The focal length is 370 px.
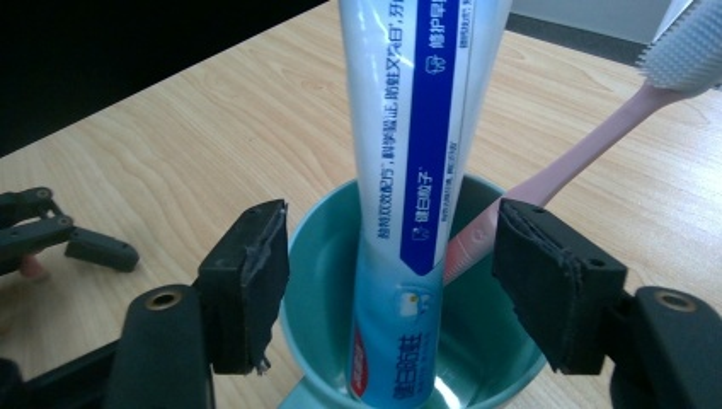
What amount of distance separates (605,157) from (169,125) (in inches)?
14.99

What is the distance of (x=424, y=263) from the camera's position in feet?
0.370

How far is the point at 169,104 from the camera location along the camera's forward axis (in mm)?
387

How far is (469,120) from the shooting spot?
0.103 meters

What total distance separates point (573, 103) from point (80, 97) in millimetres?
636

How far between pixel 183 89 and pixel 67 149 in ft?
0.411

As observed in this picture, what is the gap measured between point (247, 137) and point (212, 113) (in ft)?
0.211

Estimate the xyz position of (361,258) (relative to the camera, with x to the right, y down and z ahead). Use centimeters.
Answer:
(0.1, 1.8, 12.2)

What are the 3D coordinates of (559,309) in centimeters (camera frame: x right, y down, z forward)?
(3.9, 2.1, 7.2)

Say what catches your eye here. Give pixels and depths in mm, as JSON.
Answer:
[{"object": "toothpaste tube", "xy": [418, 171], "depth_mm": 104}, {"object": "teal cup", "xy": [472, 339], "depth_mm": 175}, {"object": "pink toothbrush", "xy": [581, 144], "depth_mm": 102}]

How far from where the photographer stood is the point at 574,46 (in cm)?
136.8

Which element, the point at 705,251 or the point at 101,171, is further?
the point at 101,171

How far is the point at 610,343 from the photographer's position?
0.068 metres

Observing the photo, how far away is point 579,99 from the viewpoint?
1.020 ft

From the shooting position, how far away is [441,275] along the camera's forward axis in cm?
11.8

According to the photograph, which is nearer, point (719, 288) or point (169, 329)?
point (169, 329)

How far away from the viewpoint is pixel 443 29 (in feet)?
0.307

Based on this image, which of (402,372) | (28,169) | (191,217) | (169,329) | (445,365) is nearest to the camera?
(169,329)
